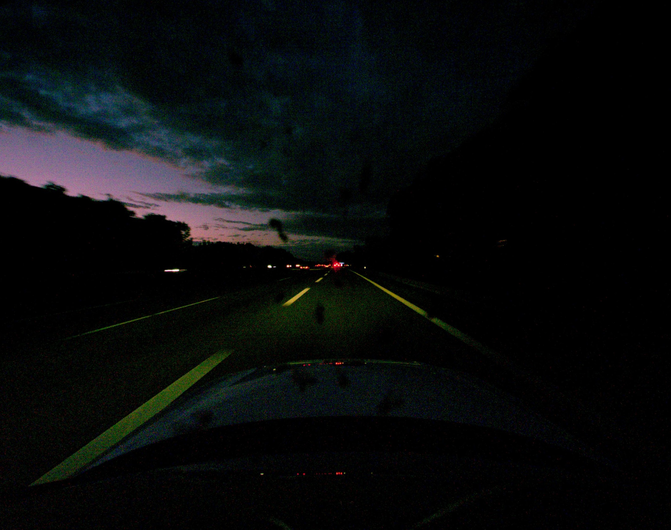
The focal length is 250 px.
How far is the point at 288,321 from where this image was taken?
22.4 feet

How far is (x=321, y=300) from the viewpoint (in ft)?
34.6

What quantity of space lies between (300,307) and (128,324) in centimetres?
484

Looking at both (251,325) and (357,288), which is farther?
(357,288)

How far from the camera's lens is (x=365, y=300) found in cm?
1041

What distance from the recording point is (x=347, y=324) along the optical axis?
20.6 feet

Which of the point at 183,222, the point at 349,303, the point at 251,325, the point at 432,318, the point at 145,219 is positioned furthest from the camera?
the point at 183,222

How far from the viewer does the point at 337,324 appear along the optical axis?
249 inches

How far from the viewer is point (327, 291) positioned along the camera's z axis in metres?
13.9

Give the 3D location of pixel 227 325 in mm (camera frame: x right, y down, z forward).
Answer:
(-2873, 1577, 6416)

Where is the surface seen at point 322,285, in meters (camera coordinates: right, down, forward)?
(-1.27, 1.56, 17.97)

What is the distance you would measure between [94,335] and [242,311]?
3468mm

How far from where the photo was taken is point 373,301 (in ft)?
33.2

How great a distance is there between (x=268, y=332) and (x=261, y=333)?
169 mm

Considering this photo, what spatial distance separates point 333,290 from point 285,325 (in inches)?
318

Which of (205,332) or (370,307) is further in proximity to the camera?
(370,307)

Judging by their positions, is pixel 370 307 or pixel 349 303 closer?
pixel 370 307

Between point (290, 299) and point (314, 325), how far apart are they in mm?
4994

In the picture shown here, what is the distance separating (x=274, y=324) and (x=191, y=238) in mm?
81826

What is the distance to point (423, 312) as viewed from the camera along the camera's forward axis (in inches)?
301

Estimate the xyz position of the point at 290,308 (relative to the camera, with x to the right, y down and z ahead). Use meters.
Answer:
(-1.70, 1.52, 8.64)

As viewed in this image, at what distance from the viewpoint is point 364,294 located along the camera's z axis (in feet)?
40.8

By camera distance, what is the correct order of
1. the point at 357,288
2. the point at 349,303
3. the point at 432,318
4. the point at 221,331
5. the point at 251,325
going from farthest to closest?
the point at 357,288, the point at 349,303, the point at 432,318, the point at 251,325, the point at 221,331
